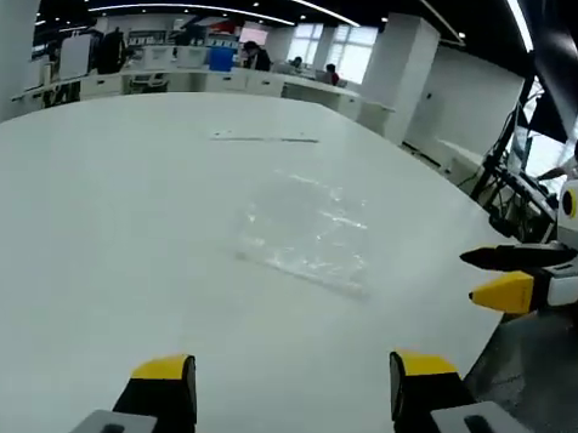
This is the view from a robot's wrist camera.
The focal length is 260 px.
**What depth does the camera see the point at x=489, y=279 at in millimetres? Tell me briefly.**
The depth is 352 mm.

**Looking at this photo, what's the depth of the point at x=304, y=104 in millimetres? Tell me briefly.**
It's roughly 1185 mm from the lens.

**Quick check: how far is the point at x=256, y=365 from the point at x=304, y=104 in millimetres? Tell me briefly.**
The distance is about 1214 mm.

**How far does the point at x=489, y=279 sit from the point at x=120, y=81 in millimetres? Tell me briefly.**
The distance is about 2169 mm.

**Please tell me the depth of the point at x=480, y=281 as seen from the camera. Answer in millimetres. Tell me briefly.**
About 337 mm.

